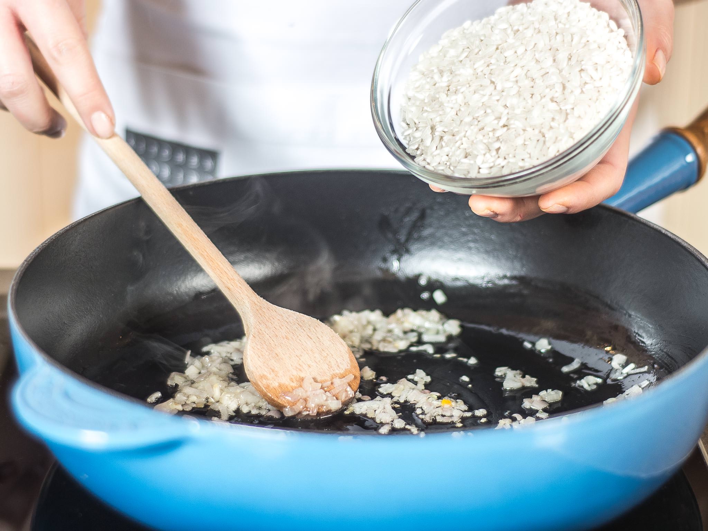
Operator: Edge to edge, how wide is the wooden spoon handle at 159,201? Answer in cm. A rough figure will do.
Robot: 1
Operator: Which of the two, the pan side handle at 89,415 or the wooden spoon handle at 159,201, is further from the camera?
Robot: wooden spoon handle
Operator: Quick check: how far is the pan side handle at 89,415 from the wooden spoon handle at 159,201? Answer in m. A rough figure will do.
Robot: 0.18
